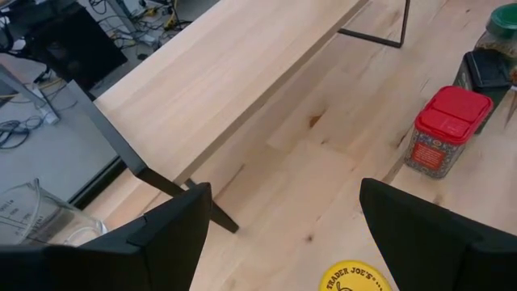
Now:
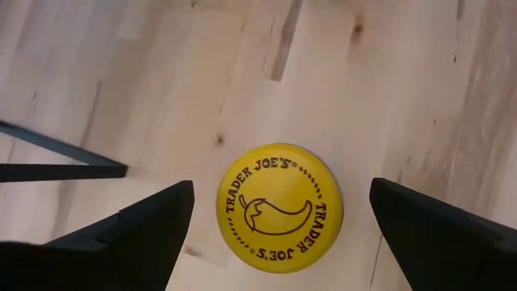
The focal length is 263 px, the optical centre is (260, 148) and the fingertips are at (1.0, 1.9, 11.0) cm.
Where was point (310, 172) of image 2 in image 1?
[381, 287]
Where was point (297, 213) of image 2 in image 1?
out of view
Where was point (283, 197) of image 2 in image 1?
out of view
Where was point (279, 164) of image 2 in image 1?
[365, 274]
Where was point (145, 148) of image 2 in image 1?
[256, 220]
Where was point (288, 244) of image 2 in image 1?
out of view
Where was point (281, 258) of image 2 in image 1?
out of view
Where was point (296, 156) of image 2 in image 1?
[375, 274]
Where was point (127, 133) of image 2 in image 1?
[247, 205]
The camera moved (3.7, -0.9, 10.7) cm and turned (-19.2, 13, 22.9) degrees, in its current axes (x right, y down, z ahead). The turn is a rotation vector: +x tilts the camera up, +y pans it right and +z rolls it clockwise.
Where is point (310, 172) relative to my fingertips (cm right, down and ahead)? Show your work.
In image 1: (381, 287)
Lens distortion: small
With the camera's turn undone = (381, 287) rotated by (19.2, -13, -22.9) degrees = (330, 147)
Shift in y = 147 - 172 = -25 px
Pixels from centre = 147 - 148 = -1 px
Depth = (focal length · move down - pixels from centre · move ahead) / shift = (263 · (-0.9) - (-1) · 10.7) / (-25) = (-236.7 - (-10.7)) / (-25) = -226 / (-25) = 9.0 cm
Right of the camera = (x - centre x) · depth / focal length = (310 - 260) · 9.0 / 263 = 1.7 cm
Down from the camera = (y - centre y) · depth / focal length = (172 - 148) · 9.0 / 263 = 0.8 cm
From the fingertips = (right, down, depth) - fingertips = (1.7, 0.8, 9.0) - (1.0, 1.9, 11.0) = (0.7, -1.1, -2.0) cm
Is that point where the fingertips would close? maybe
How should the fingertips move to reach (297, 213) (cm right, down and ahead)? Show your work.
In image 1: out of view, so can't triangulate
Depth ≈ 9.4 cm
Right of the camera = (x - centre x) · depth / focal length = (297 - 260) · 9.4 / 263 = 1.3 cm
Down from the camera = (y - centre y) · depth / focal length = (213 - 148) · 9.4 / 263 = 2.3 cm
From the fingertips = (right, down, depth) - fingertips = (1.3, 2.3, 9.4) - (1.0, 1.9, 11.0) = (0.3, 0.4, -1.6) cm
Is that point where the fingertips would close? yes
